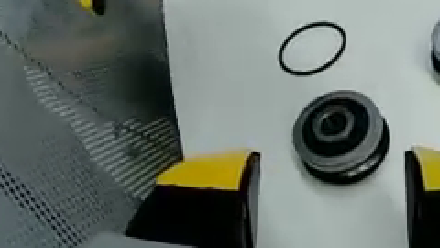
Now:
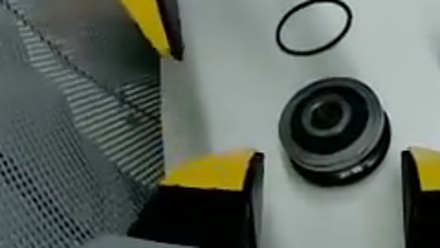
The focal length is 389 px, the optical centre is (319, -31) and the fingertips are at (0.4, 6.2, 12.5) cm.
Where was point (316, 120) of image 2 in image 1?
[324, 127]
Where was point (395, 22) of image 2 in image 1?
[384, 38]
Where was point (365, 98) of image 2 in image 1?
[366, 107]
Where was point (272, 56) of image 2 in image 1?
[276, 75]
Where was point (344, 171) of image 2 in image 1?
[351, 170]
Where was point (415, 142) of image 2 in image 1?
[417, 143]
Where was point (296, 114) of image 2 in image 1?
[307, 123]
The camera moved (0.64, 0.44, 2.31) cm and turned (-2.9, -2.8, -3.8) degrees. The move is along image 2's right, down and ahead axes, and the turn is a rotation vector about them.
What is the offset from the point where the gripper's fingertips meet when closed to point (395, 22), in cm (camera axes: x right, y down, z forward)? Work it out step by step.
Same point in image 1: (384, 38)
Lens distortion: small
Without the rotation = (384, 38) rotated by (2.9, 2.8, 3.8) degrees = (399, 23)
Parallax in x = 399 - 395 = 4 px, too small to triangulate
Depth by eye ~ 19.6 cm
Right of the camera = (x - centre x) * depth / focal length = (395 - 319) * 19.6 / 389 = 3.8 cm
Down from the camera = (y - centre y) * depth / focal length = (22 - (-31)) * 19.6 / 389 = 2.7 cm
From the fingertips = (right, down, depth) - fingertips = (3.8, 2.7, 19.6) - (0.4, 6.2, 12.5) = (3.4, -3.5, 7.1) cm
If I closed now, would that point be between the fingertips? no
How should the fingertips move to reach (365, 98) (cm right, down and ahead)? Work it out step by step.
Same point in image 1: (366, 107)
Lens distortion: too large to triangulate
Depth by eye ~ 14.3 cm
Right of the camera ~ 1.8 cm
Down from the camera ~ 5.0 cm
From the fingertips = (right, down, depth) - fingertips = (1.8, 5.0, 14.3) - (0.4, 6.2, 12.5) = (1.4, -1.2, 1.8) cm
If I closed now, would that point be between the fingertips? no
